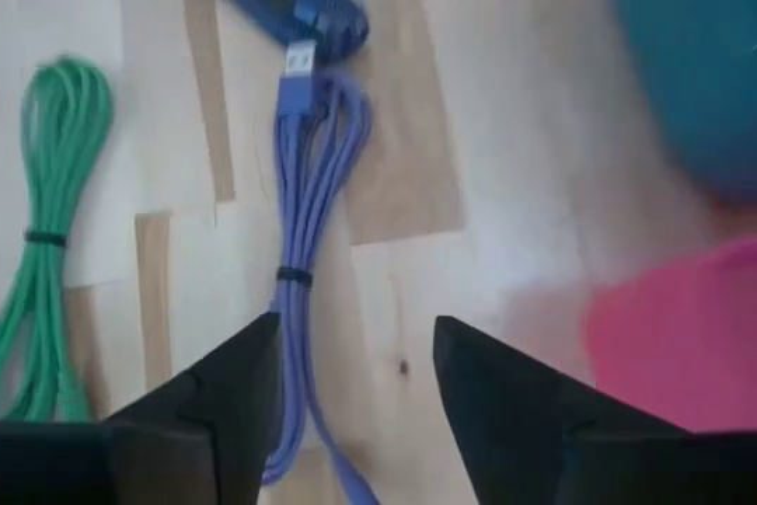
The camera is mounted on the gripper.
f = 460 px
Which side would I find the teal bin at (694, 37) on relative to my fingers, left or right? Tell me briefly. Right, no doubt.
Measure how far the teal bin at (694, 37) sits above or below the gripper's centerline in the wrist view. Use centimetres. No need to be exact. Answer in a sentence. Move 7 centimeters up.
Would the teal bin at (694, 37) remain out ahead of the end effector after it moves 9 centimeters forward? Yes or no? no
